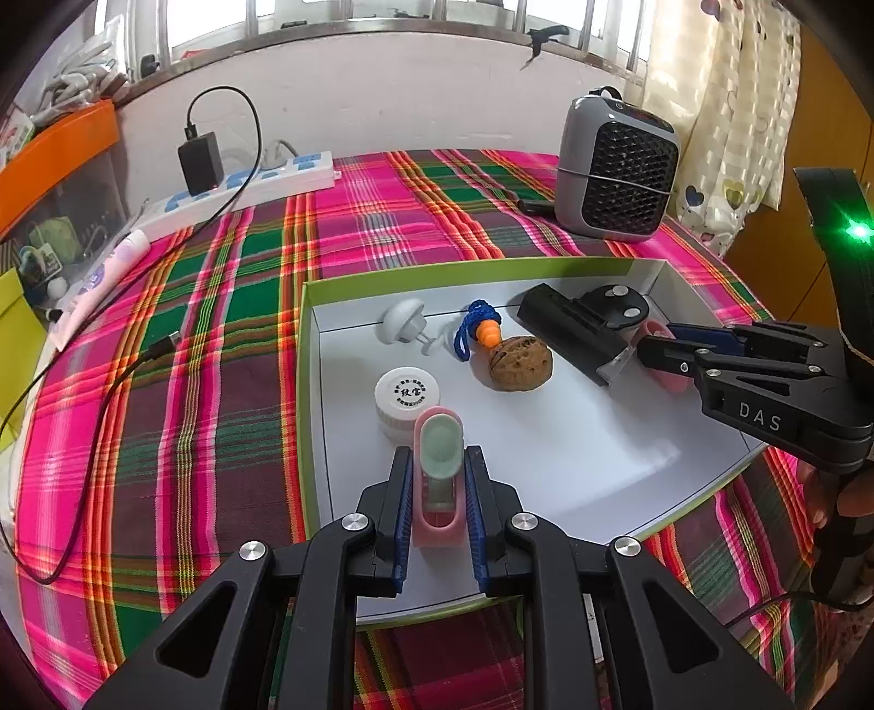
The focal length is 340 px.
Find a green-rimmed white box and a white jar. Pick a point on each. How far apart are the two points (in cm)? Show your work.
Green-rimmed white box: pixel (304, 349), depth ~ 13.3 cm
White jar: pixel (407, 396), depth ~ 13.3 cm
Gap across the image ~ 4.8 cm
Depth gap = 13.3 - 13.3 = 0.0 cm
Distance = sqrt(gap across the image**2 + depth gap**2) = sqrt(4.8**2 + 0.0**2) = 4.8 cm
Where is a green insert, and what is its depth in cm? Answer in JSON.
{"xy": [438, 470], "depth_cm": 10.8}
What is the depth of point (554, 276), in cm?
18.5
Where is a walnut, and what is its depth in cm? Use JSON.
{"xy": [518, 362], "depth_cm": 14.4}
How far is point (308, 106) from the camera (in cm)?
35.1
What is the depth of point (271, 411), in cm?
14.7
